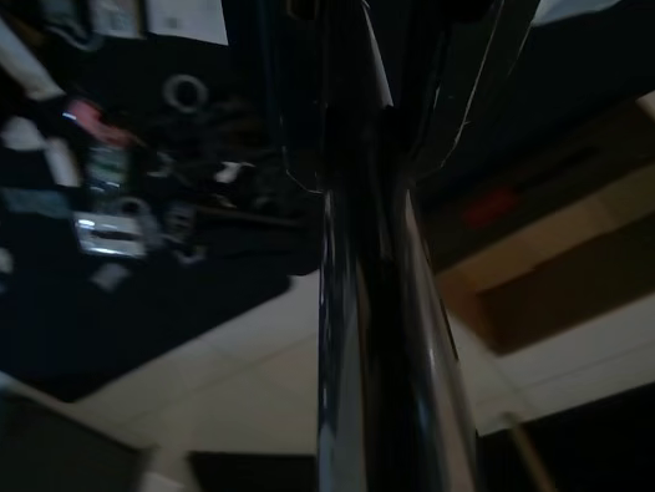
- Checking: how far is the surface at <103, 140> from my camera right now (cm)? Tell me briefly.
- Around 86.2 cm.
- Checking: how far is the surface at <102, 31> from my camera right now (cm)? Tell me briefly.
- Around 75.2 cm.
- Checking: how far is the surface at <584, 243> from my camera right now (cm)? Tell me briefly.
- Around 103.0 cm.
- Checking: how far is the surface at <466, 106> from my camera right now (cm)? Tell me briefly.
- Around 7.5 cm.
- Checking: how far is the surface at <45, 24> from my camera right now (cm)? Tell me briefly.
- Around 75.3 cm.
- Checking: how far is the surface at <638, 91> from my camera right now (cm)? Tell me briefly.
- Around 83.4 cm.
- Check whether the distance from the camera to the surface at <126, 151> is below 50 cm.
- No
